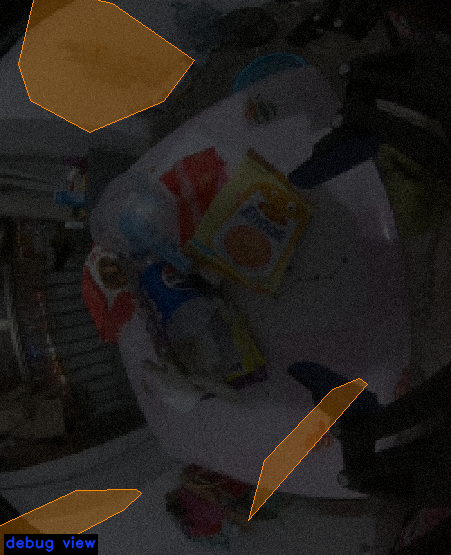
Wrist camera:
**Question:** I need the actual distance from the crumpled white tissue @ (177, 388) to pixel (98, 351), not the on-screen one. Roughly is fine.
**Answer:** 226 centimetres

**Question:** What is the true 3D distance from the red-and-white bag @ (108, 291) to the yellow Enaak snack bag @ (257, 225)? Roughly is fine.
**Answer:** 18 centimetres

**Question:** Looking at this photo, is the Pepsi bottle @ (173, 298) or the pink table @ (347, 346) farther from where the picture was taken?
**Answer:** the Pepsi bottle

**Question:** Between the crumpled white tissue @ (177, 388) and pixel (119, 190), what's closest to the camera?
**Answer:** pixel (119, 190)

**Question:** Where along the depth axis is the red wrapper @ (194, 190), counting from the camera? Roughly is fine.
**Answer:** 19 centimetres

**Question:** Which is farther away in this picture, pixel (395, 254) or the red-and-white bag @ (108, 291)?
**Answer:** the red-and-white bag @ (108, 291)

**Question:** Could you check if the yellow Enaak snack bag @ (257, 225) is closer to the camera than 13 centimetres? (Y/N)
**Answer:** N

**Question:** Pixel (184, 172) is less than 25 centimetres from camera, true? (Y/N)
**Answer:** Y

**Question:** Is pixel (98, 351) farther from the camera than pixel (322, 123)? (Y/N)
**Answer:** Y

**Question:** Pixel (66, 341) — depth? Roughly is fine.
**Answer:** 166 centimetres

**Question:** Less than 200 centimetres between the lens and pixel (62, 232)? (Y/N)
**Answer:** Y

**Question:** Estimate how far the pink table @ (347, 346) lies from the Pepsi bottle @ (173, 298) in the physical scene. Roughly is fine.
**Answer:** 18 centimetres

